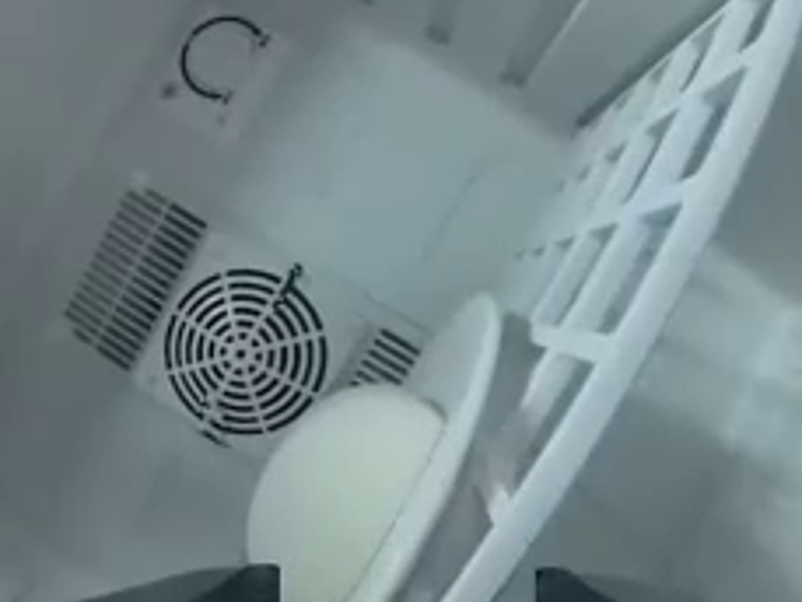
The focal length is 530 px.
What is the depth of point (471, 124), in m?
0.249
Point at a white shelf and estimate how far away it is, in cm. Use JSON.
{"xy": [688, 141], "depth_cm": 10.9}
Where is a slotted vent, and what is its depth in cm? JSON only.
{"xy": [127, 274], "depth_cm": 25.5}
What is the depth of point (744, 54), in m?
0.094
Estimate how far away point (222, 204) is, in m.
0.253
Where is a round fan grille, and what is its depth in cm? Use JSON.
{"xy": [239, 341], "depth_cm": 24.7}
